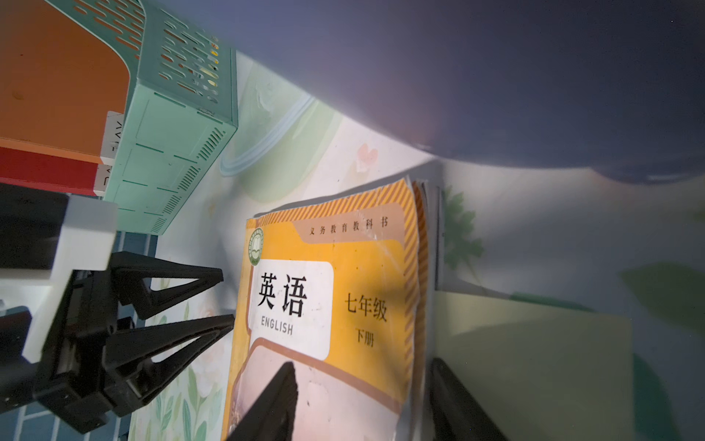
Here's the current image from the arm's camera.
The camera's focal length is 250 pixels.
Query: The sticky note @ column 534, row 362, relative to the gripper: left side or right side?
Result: Going by the photo, right.
